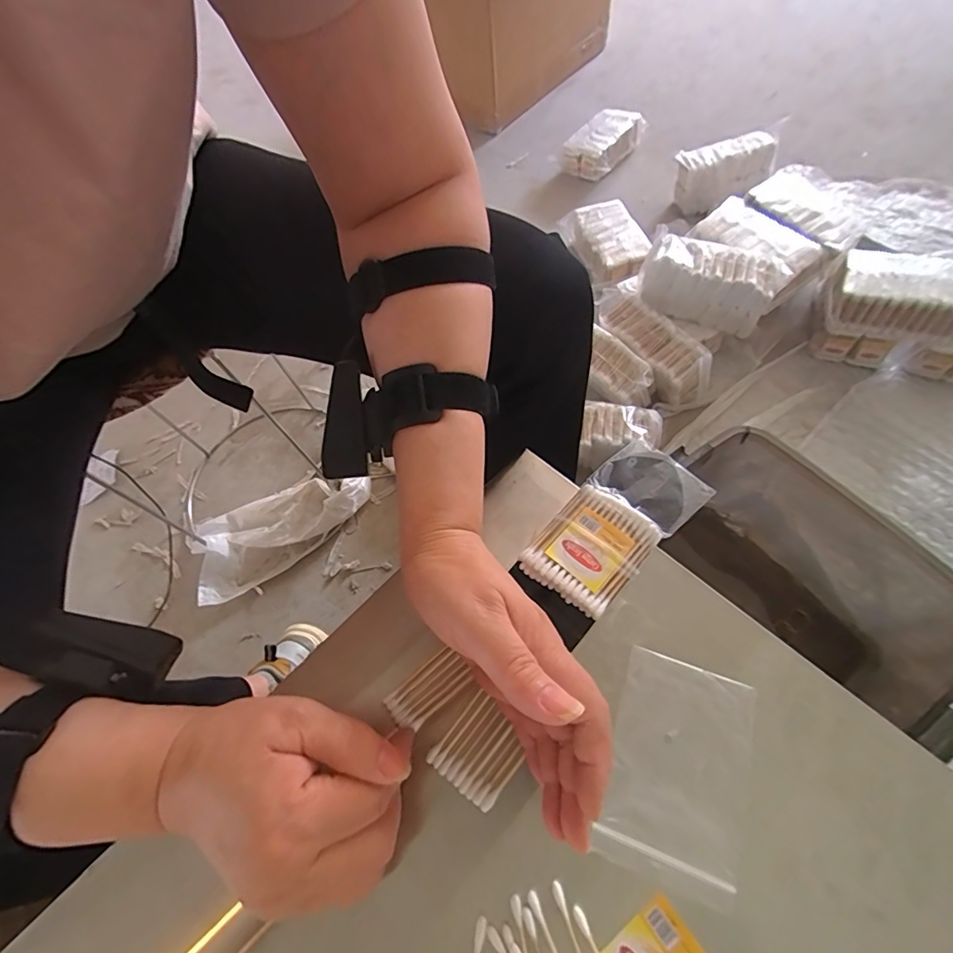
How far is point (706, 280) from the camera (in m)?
0.803
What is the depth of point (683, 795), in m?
0.245
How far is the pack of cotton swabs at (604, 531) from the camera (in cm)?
30.8
